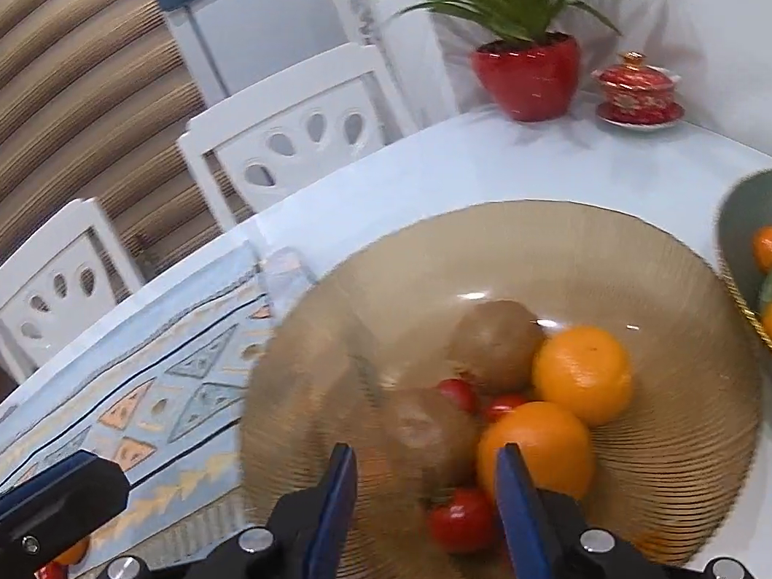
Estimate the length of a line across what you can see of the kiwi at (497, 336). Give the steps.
Physical size ≈ 5.5 cm
Edge pixels: (480, 390), (510, 300)
Size in pixels = √((510 − 480)² + (390 − 300)²) = 95 px
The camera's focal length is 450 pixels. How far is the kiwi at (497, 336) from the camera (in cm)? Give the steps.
Depth = focal length × physical size ÷ size in pixels = 450 × 5.5 ÷ 95 = 26.1 cm
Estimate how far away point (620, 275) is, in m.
0.26
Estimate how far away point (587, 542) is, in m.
0.07
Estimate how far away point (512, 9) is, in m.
0.45
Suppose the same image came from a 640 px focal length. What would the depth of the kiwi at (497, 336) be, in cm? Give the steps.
Depth = focal length × physical size ÷ size in pixels = 640 × 5.5 ÷ 95 = 37.1 cm
